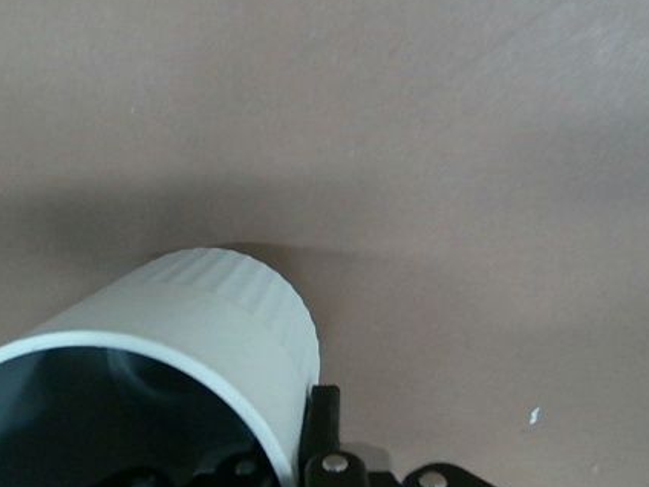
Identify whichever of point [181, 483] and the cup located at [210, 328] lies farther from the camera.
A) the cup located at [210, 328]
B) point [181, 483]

B)

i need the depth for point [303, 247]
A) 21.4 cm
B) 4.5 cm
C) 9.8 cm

A)

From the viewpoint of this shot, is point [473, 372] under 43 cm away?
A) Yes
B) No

A)

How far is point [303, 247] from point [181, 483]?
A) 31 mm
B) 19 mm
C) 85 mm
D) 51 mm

C)

